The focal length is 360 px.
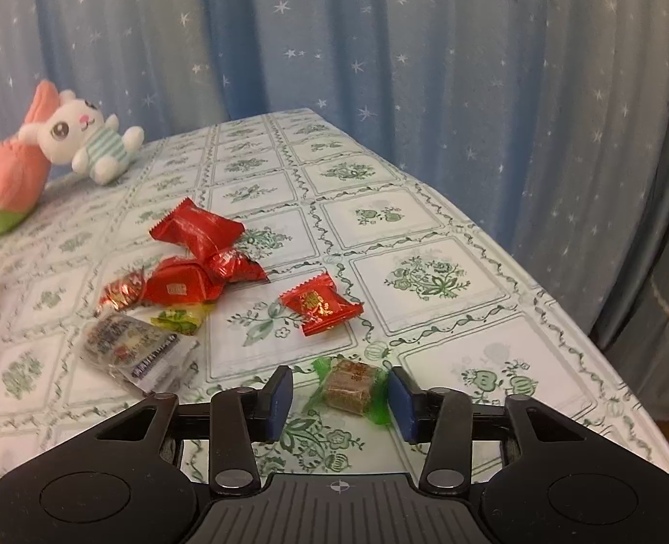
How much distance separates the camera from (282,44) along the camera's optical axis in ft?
2.006

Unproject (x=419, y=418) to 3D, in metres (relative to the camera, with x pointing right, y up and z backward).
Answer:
(0.023, -0.039, -0.089)

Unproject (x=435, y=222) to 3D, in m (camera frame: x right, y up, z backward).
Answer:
(0.082, 0.040, -0.283)

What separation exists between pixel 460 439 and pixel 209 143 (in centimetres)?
56.1

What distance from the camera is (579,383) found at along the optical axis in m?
0.150

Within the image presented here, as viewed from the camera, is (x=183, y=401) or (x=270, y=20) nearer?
(x=183, y=401)

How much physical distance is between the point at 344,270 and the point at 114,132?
0.459m

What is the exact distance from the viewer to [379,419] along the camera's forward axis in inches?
6.05

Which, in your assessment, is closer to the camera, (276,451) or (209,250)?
(276,451)

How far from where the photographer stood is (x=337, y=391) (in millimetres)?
156

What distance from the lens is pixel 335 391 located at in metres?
0.157

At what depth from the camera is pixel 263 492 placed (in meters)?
0.053

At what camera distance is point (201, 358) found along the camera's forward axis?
0.632 ft

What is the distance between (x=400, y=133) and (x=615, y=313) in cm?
89.0

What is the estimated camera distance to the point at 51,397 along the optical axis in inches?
6.63

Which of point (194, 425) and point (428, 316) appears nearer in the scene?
point (194, 425)

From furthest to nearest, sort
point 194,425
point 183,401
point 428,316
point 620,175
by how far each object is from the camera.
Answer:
point 620,175 → point 428,316 → point 183,401 → point 194,425

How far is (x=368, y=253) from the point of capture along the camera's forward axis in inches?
10.08

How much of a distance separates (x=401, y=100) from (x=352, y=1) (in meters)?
0.243

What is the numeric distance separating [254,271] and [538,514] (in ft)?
0.695

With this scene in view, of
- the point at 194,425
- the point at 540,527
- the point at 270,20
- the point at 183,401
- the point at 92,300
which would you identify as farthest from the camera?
the point at 270,20

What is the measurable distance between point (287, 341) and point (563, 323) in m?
0.165

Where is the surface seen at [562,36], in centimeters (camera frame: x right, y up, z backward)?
(53.1, 56.3, -58.6)
